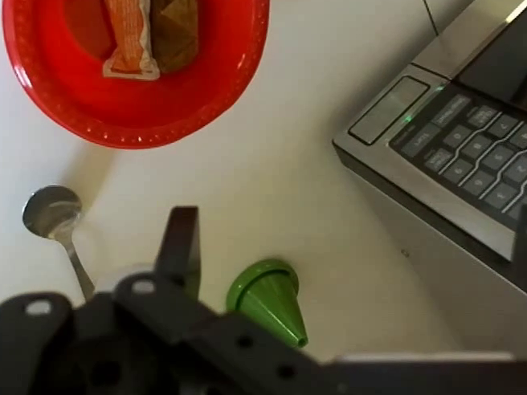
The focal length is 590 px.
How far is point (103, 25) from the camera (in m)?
0.35
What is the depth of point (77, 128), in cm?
32.4
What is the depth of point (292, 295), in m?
0.50
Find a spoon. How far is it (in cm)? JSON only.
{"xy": [51, 212], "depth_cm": 37.4}
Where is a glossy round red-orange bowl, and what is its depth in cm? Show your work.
Position in the image: (130, 114)
Opposite edges: (2, 8), (268, 8)
Apparent size = 268 − 2 = 266 px
Actual size ≈ 14.5 cm
Depth = focal length × actual size ÷ apparent size = 590 × 14.5 ÷ 266 = 32.2 cm
